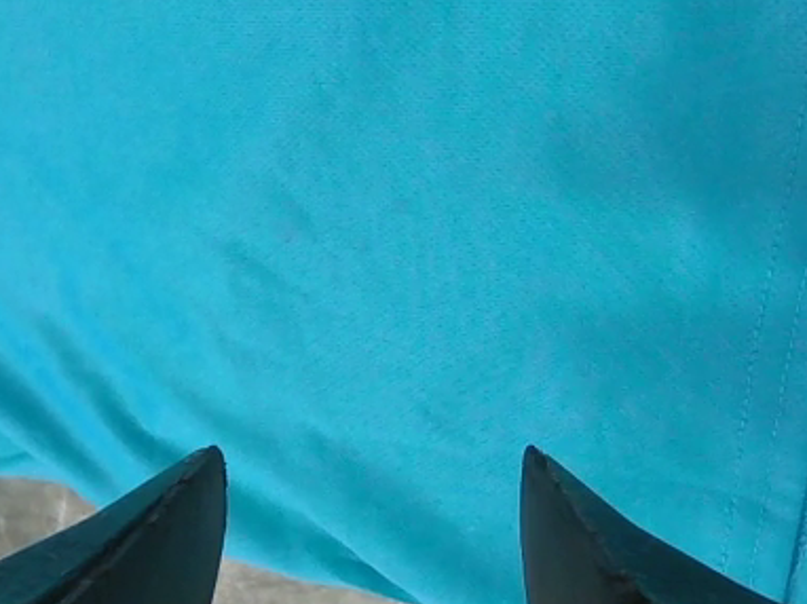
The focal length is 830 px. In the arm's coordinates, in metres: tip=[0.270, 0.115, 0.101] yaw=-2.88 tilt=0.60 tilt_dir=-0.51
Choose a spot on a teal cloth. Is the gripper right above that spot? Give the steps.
Teal cloth: at (370, 178)
Where the gripper would land: (531, 299)
Error right in the image ≈ -0.046 m
Error up in the image ≈ 0.028 m
Image right, in the arm's axes = (cos(yaw), sin(yaw)) = (cos(-2.88), sin(-2.88)) = (-0.966, -0.259)
Image up, in the arm's axes = (-sin(yaw), cos(yaw)) = (0.259, -0.966)
Move = error right * image right + error up * image up = -0.046 * (-0.966, -0.259) + 0.028 * (0.259, -0.966) = (0.052, -0.015) m
Target = tip + move = (0.270, 0.115) + (0.052, -0.015) = (0.322, 0.100) m
Distance to move = sqrt(0.052^2 + (-0.015)^2) = 0.054 m
Lined up (within 0.02 m)? 0.054 >= 0.02, so no
